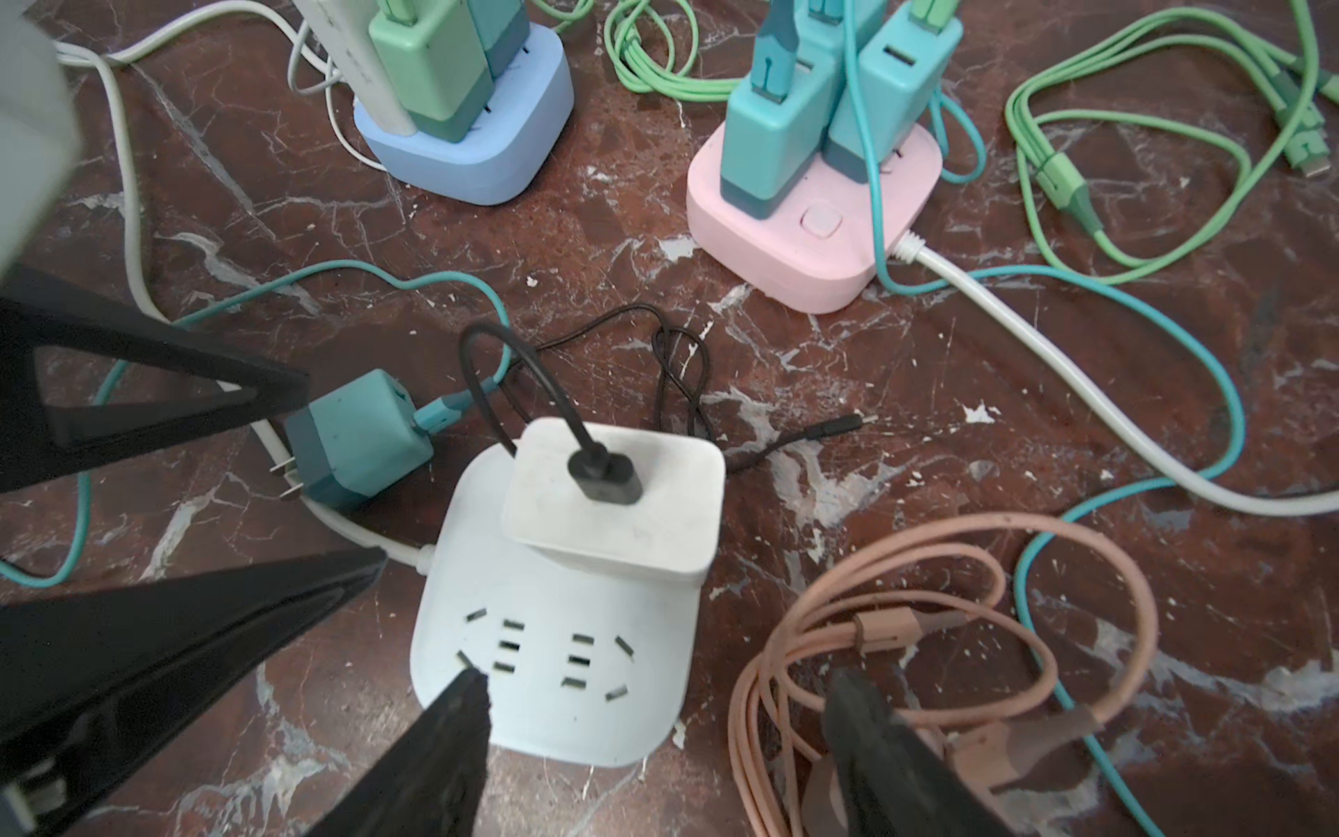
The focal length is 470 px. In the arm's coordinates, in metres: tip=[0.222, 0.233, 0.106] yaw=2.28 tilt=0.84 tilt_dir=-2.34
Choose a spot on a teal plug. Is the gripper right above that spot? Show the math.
Teal plug: pixel (778, 39)
Going straight down, the gripper lands at: (668, 660)
Gap right in the picture ≈ 0.043 m
Gap up in the picture ≈ 0.175 m
Picture right, in the arm's axes = (cos(yaw), sin(yaw)) = (cos(2.28), sin(2.28)) = (-0.651, 0.759)
Picture up, in the arm's axes = (-sin(yaw), cos(yaw)) = (-0.759, -0.651)
Move = gap right × picture right + gap up × picture up = 0.043 × (-0.651, 0.759) + 0.175 × (-0.759, -0.651) = (-0.161, -0.081) m
New position = tip + move = (0.222, 0.233) + (-0.161, -0.081) = (0.061, 0.152) m
Length of the move = √((-0.161)² + (-0.081)²) = 0.180 m
Lined up (within 0.02 m)? 0.180 ≥ 0.02, so no
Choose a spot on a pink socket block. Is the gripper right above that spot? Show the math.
Pink socket block: pixel (802, 254)
Going straight down, the gripper lands at: (668, 660)
Gap right in the picture ≈ 0.060 m
Gap up in the picture ≈ 0.149 m
Picture right, in the arm's axes = (cos(yaw), sin(yaw)) = (cos(2.28), sin(2.28)) = (-0.651, 0.759)
Picture up, in the arm's axes = (-sin(yaw), cos(yaw)) = (-0.759, -0.651)
Move = gap right × picture right + gap up × picture up = 0.060 × (-0.651, 0.759) + 0.149 × (-0.759, -0.651) = (-0.152, -0.051) m
New position = tip + move = (0.222, 0.233) + (-0.152, -0.051) = (0.070, 0.182) m
Length of the move = √((-0.152)² + (-0.051)²) = 0.160 m
Lined up (within 0.02 m)? 0.160 ≥ 0.02, so no
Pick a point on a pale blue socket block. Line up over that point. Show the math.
Pale blue socket block: pixel (481, 169)
Going straight down, the gripper lands at: (668, 660)
Gap right in the picture ≈ -0.090 m
Gap up in the picture ≈ 0.209 m
Picture right, in the arm's axes = (cos(yaw), sin(yaw)) = (cos(2.28), sin(2.28)) = (-0.651, 0.759)
Picture up, in the arm's axes = (-sin(yaw), cos(yaw)) = (-0.759, -0.651)
Move = gap right × picture right + gap up × picture up = -0.090 × (-0.651, 0.759) + 0.209 × (-0.759, -0.651) = (-0.100, -0.204) m
New position = tip + move = (0.222, 0.233) + (-0.100, -0.204) = (0.122, 0.029) m
Length of the move = √((-0.100)² + (-0.204)²) = 0.227 m
Lined up before the move (within 0.02 m)? 0.227 ≥ 0.02, so no
